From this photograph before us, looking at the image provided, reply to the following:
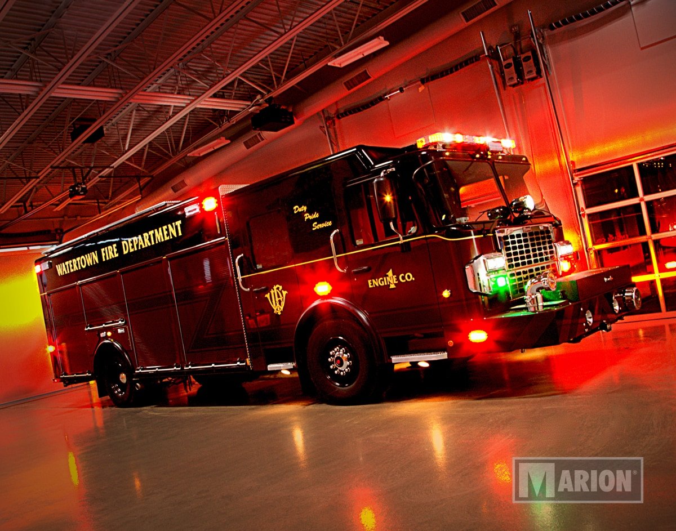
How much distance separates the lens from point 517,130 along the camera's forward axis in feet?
36.7

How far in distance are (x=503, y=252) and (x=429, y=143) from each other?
1.37 m

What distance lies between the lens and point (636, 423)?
477 centimetres

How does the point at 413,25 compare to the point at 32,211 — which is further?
the point at 32,211

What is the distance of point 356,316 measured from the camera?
7.05m

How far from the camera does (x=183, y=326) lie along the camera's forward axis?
9.22m

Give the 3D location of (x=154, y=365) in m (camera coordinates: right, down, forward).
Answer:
(-2.81, 1.52, 9.87)

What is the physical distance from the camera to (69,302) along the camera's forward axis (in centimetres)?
1148

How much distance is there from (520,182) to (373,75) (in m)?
5.50

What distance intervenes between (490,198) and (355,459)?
3.44 metres

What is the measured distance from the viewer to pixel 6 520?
17.1ft

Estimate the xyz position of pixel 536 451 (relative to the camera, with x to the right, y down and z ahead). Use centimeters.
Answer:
(139, 130, 452)

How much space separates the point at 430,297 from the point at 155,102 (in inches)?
326

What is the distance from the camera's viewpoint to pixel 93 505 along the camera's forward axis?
204 inches

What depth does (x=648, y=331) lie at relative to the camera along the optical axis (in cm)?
930

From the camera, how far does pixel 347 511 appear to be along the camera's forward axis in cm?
403

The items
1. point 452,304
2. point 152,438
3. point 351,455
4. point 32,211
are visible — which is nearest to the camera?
point 351,455

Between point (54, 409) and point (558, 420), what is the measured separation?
37.5 feet

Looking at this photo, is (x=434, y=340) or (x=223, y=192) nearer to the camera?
(x=434, y=340)

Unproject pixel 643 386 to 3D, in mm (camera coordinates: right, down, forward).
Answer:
(2788, 1107, 5910)

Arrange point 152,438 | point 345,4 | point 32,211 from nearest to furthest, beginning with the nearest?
1. point 152,438
2. point 345,4
3. point 32,211

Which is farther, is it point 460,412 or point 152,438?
point 152,438

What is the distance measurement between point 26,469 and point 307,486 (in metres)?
4.17
